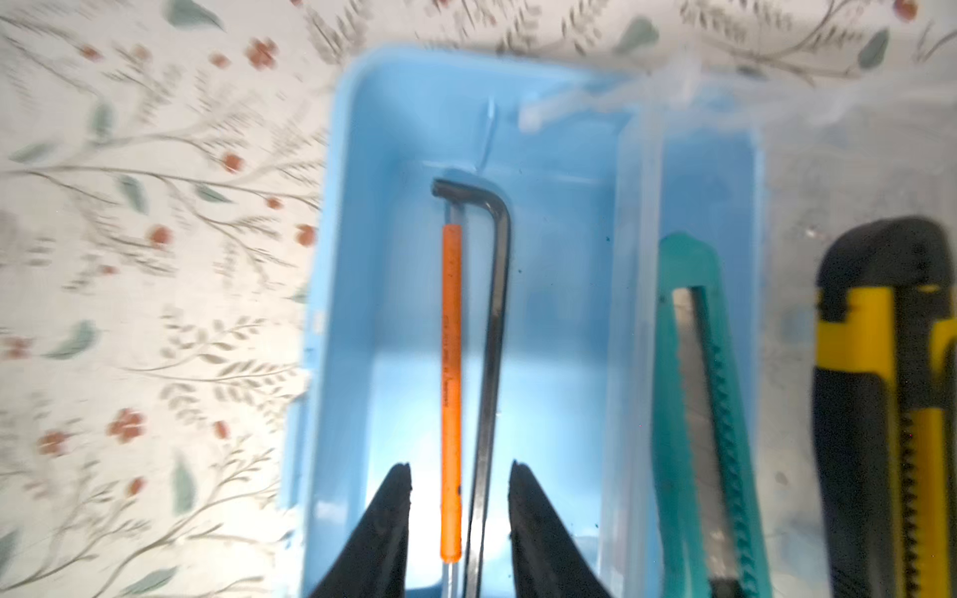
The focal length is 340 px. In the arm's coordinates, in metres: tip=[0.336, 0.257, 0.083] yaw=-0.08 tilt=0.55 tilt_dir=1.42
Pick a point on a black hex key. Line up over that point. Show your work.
Black hex key: pixel (491, 336)
Where the gripper would land: (451, 410)
Offset right in the image ≈ 0.021 m
Offset up in the image ≈ 0.035 m
Image right, in the arm's axes = (cos(yaw), sin(yaw)) = (cos(-0.08), sin(-0.08)) = (0.997, -0.080)
Image up, in the arm's axes = (-sin(yaw), cos(yaw)) = (0.080, 0.997)
Move = offset right × image right + offset up × image up = 0.021 × (0.997, -0.080) + 0.035 × (0.080, 0.997) = (0.024, 0.033) m
Target = tip + move = (0.336, 0.257) + (0.024, 0.033) = (0.360, 0.290) m
Distance to move = √(0.024² + 0.033²) = 0.041 m
Lined up already (within 0.02 m)? 0.041 ≥ 0.02, so no
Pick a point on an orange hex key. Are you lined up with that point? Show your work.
Orange hex key: pixel (451, 362)
Where the gripper would land: (451, 410)
Offset right in the image ≈ -0.001 m
Offset up in the image ≈ 0.023 m
Image right, in the arm's axes = (cos(yaw), sin(yaw)) = (cos(-0.08), sin(-0.08)) = (0.997, -0.080)
Image up, in the arm's axes = (-sin(yaw), cos(yaw)) = (0.080, 0.997)
Move = offset right × image right + offset up × image up = -0.001 × (0.997, -0.080) + 0.023 × (0.080, 0.997) = (0.001, 0.023) m
Target = tip + move = (0.336, 0.257) + (0.001, 0.023) = (0.337, 0.280) m
Distance to move = √(0.001² + 0.023²) = 0.023 m
Lined up (within 0.02 m)? 0.023 ≥ 0.02, so no
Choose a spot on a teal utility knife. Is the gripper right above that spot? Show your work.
Teal utility knife: pixel (700, 362)
Where the gripper would land: (451, 410)
Offset right in the image ≈ 0.075 m
Offset up in the image ≈ 0.031 m
Image right, in the arm's axes = (cos(yaw), sin(yaw)) = (cos(-0.08), sin(-0.08)) = (0.997, -0.080)
Image up, in the arm's axes = (-sin(yaw), cos(yaw)) = (0.080, 0.997)
Move = offset right × image right + offset up × image up = 0.075 × (0.997, -0.080) + 0.031 × (0.080, 0.997) = (0.077, 0.025) m
Target = tip + move = (0.336, 0.257) + (0.077, 0.025) = (0.413, 0.282) m
Distance to move = √(0.077² + 0.025²) = 0.081 m
Lined up (within 0.02 m)? 0.081 ≥ 0.02, so no
